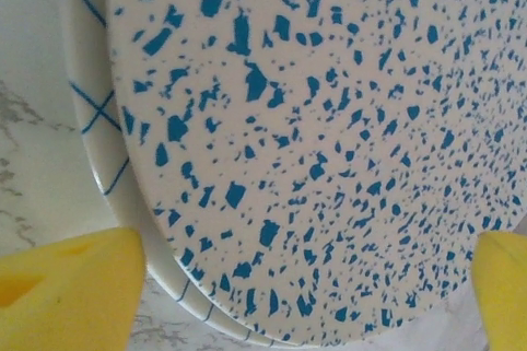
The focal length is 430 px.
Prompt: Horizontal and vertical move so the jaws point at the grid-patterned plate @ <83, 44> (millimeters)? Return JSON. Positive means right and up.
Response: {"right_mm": -39, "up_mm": 48}

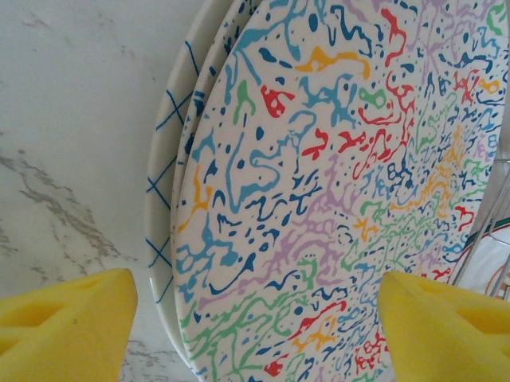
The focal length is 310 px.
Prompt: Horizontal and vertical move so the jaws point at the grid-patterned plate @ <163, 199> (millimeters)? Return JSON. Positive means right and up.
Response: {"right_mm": -28, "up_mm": 25}

